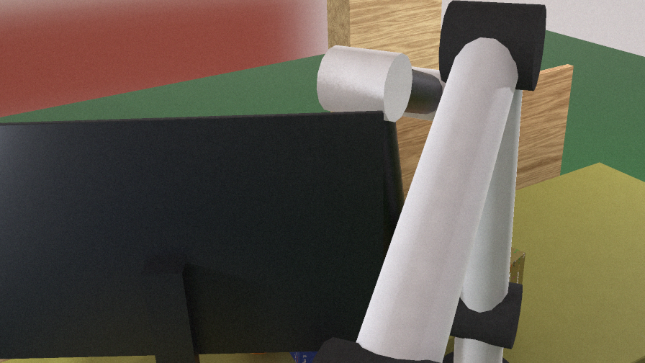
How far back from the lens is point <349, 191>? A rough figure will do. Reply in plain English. 90 centimetres.
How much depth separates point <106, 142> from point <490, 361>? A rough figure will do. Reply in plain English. Depth difference is 17 centimetres.
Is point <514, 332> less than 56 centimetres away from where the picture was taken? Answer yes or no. No.
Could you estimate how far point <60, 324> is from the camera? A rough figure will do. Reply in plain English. 99 centimetres.
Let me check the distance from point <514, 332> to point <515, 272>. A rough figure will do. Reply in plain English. About 14 centimetres.
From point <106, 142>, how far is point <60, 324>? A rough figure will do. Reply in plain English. About 30 centimetres apart.
